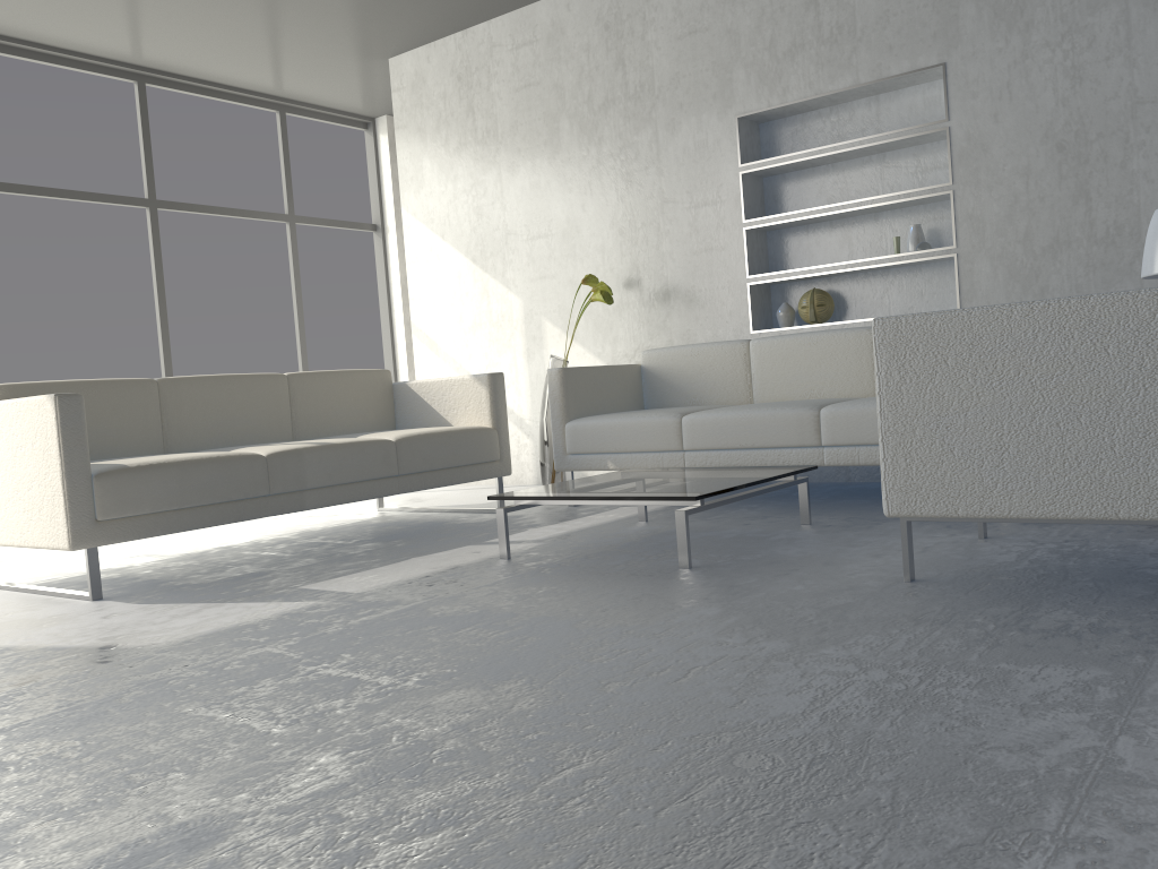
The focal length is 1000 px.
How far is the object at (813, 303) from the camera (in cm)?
449.1
